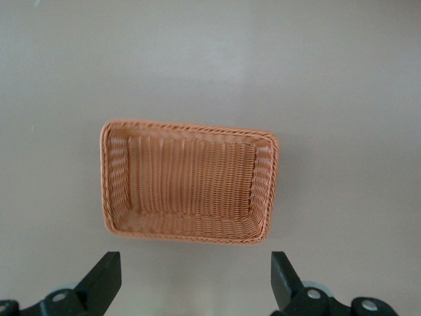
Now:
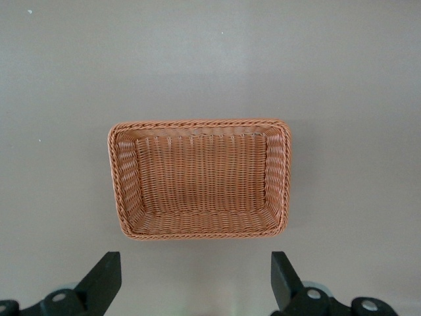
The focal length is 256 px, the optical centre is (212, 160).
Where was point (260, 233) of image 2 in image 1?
[241, 241]
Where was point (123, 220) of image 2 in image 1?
[107, 215]
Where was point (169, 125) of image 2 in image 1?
[162, 127]
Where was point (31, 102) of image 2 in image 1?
[28, 90]
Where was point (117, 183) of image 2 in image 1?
[105, 178]
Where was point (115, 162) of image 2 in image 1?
[105, 158]
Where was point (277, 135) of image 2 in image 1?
[266, 147]
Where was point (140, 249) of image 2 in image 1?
[121, 246]
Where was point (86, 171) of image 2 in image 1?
[75, 163]
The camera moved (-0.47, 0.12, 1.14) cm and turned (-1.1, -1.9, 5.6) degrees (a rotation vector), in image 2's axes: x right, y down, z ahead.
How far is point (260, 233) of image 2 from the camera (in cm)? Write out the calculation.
Same point in image 1: (241, 241)
Lens distortion: small
With the camera's turn undone = (241, 241) rotated by (1.1, 1.9, -5.6) degrees = (257, 232)
Disparity in x = 257 - 260 = -3 px, too small to triangulate
Estimated depth ≈ 52.0 cm
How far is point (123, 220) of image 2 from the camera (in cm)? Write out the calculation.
Same point in image 1: (107, 215)
Lens distortion: small
With the camera's turn undone = (107, 215) rotated by (1.1, 1.9, -5.6) degrees = (123, 219)
Disparity in y = 219 - 220 = -1 px, too small to triangulate
Estimated depth ≈ 51.2 cm
